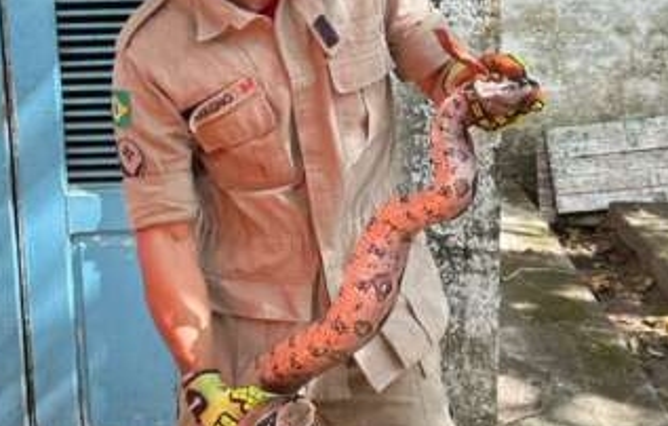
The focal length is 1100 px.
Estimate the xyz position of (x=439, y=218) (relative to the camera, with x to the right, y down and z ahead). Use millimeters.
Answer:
(195, 9, 2040)

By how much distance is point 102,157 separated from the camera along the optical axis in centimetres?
322

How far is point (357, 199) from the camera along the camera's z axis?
2328mm

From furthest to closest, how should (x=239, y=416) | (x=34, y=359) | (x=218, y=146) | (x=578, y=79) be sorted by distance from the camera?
(x=578, y=79)
(x=34, y=359)
(x=218, y=146)
(x=239, y=416)

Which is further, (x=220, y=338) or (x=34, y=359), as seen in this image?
(x=34, y=359)

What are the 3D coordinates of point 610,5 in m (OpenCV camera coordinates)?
(1.95, -1.47, 7.80)

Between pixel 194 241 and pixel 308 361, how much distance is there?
39 centimetres

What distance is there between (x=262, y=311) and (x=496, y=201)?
1.10 m

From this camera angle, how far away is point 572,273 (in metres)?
6.34

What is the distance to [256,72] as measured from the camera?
2.20 meters

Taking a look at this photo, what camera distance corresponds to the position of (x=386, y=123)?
2.40 meters

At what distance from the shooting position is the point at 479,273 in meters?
3.23

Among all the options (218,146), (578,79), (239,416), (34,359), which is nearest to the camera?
(239,416)

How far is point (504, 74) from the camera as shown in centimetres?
208

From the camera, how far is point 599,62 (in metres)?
7.91

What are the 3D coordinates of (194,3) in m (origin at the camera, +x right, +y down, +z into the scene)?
(-0.28, -0.42, 2.18)

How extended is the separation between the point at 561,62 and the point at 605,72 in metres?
0.32

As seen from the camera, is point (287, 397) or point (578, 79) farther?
point (578, 79)

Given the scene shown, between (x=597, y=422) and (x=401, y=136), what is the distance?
182 cm

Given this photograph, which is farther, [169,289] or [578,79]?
[578,79]

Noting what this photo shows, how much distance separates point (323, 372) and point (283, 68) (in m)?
0.61

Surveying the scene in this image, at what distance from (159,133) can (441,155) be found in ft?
1.84

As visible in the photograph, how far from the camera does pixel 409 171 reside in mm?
3170
